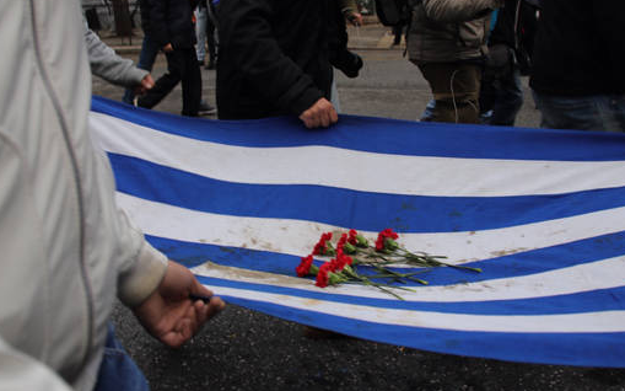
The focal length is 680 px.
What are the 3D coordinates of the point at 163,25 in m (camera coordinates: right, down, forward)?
(-1.52, -1.74, 6.91)

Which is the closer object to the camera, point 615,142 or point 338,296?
point 338,296

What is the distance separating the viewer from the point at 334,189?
117 inches

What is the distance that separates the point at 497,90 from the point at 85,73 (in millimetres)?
4296

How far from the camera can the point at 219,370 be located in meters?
2.80

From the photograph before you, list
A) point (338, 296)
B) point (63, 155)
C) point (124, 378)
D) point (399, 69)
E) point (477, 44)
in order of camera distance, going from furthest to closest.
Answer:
1. point (399, 69)
2. point (477, 44)
3. point (338, 296)
4. point (124, 378)
5. point (63, 155)

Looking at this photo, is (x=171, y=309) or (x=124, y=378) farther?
(x=171, y=309)

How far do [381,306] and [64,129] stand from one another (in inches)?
56.1

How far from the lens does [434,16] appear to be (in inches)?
150

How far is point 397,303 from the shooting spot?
2.22 metres

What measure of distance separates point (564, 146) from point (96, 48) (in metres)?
2.23

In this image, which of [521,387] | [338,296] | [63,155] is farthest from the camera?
[521,387]

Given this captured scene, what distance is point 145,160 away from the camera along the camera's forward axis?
3.06 m

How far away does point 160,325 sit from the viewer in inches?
53.7

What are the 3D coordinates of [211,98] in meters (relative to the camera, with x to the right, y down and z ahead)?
(-1.29, -1.23, 8.65)

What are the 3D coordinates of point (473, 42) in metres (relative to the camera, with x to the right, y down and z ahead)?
(0.94, -0.89, 3.99)

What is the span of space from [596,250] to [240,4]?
1.73 metres

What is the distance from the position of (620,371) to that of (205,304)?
202 cm

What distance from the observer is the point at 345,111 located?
762cm

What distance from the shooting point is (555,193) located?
9.30ft

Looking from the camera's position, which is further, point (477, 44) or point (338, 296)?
point (477, 44)

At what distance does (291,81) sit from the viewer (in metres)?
2.92

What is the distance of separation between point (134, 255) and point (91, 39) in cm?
240
